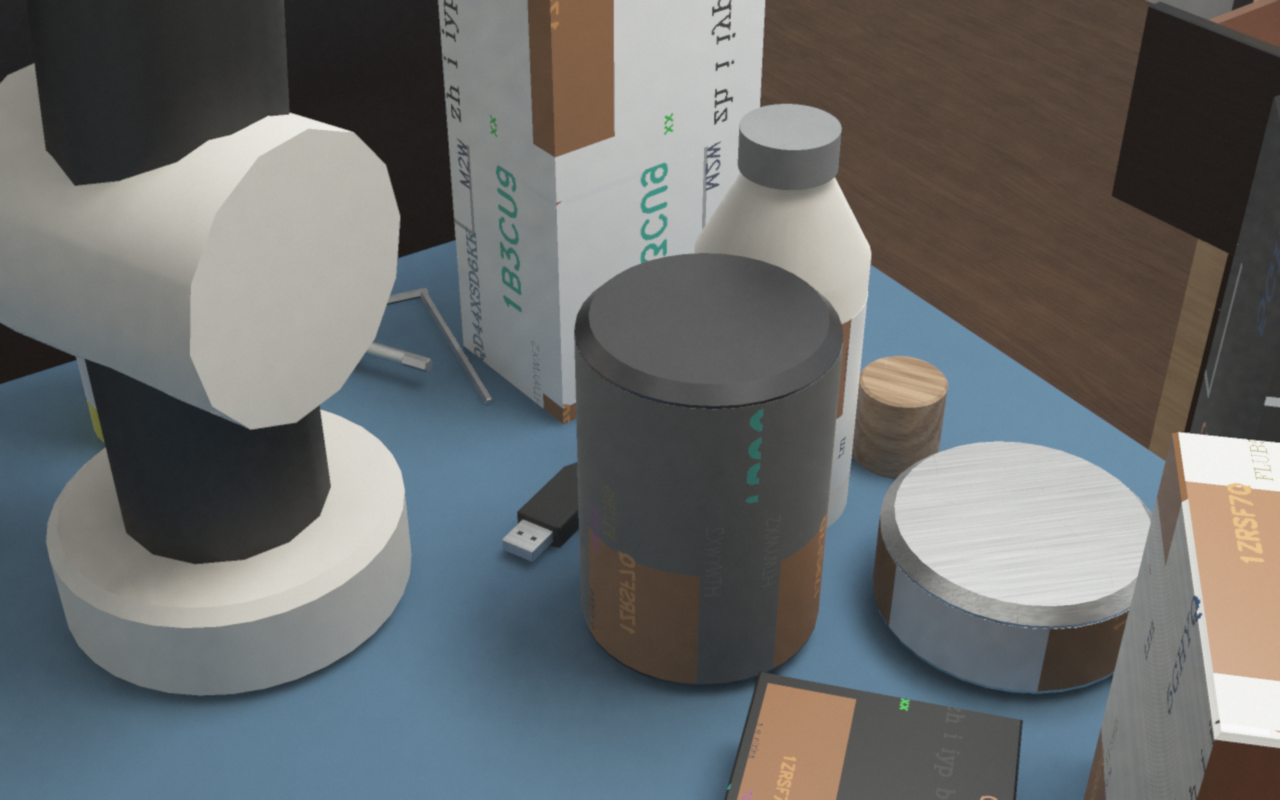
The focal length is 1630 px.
Okay, how far behind the can at pixel x=1010, y=565 does the hex key at pixel x=448, y=337 sit? Report lengths in centimetres.
15.4

Which is the more distant of point x=556, y=206 and point x=862, y=193?
point x=862, y=193

From where this photo was taken, how far away is the plug at pixel x=546, y=517? Report lengths in centimetres.
53.4

In this image, is the cylinder at pixel x=898, y=414 over 30 centimetres away from the camera? Answer yes or no.
yes

Estimate the distance from the camera to point x=184, y=453. Report lengths in centimetres.
45.3

For this photo, is point x=96, y=439 or point x=108, y=543 closer to the camera?
point x=108, y=543

